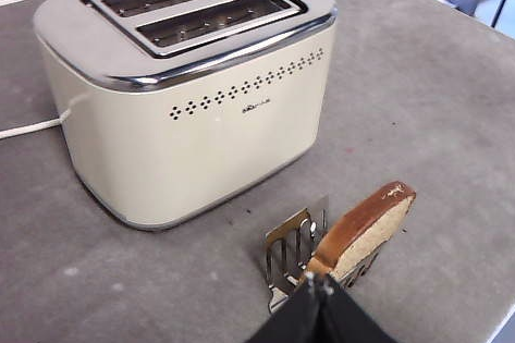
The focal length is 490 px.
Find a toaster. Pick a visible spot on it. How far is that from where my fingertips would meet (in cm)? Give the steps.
Where the fingertips would meet: at (319, 291), depth ≈ 13.3 cm
Toaster: at (186, 70), depth ≈ 36.3 cm
Ahead = object depth − fingertip depth = 36.3 − 13.3 = 23.0 cm
Right of the fingertips ≈ -9.7 cm
Down from the fingertips ≈ -11.6 cm
Distance = √(ahead² + right² + down²) = √(23.0² + (-9.7)² + (-11.6)²) = 27.5 cm
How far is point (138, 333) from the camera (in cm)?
40.5
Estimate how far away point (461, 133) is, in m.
0.665
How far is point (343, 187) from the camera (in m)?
0.559
